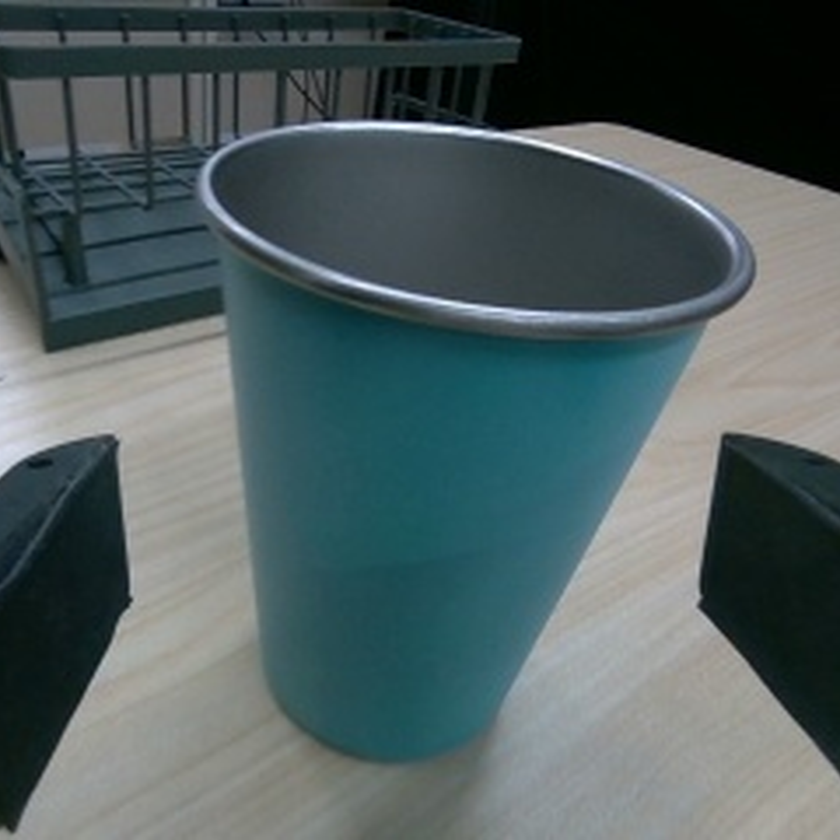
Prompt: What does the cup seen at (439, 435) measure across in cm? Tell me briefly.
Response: Probably around 7.0 centimetres.

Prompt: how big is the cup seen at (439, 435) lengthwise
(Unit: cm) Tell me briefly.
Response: Looks like 10.7 centimetres.

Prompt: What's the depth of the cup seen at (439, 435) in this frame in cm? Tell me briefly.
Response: Close to 10.3 centimetres.

